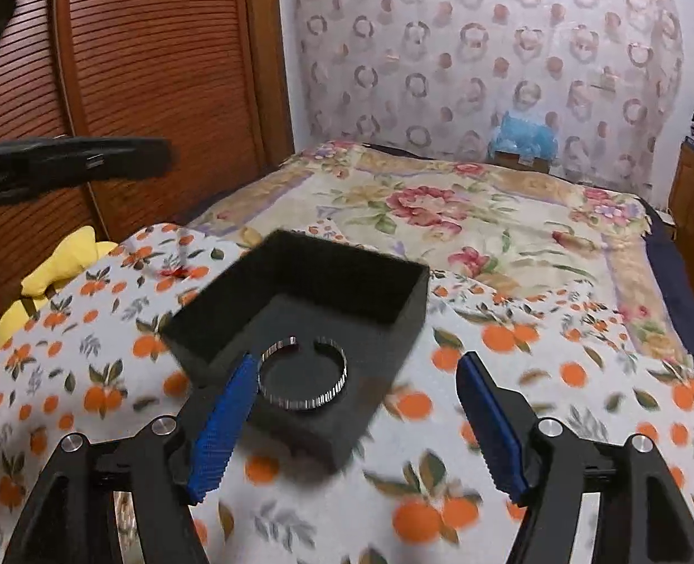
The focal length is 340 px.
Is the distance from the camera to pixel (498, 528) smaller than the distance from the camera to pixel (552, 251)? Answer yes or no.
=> Yes
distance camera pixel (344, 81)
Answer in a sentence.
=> The depth is 188.7 cm.
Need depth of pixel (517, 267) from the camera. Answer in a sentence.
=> It's 73.5 cm away.
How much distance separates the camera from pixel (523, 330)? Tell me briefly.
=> 23.3 cm.
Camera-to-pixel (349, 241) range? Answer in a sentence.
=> I'd estimate 87.1 cm.
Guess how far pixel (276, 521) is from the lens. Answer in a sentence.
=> The depth is 15.0 cm.
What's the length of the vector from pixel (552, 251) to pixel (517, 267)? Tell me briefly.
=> Straight line: 14.8 cm.
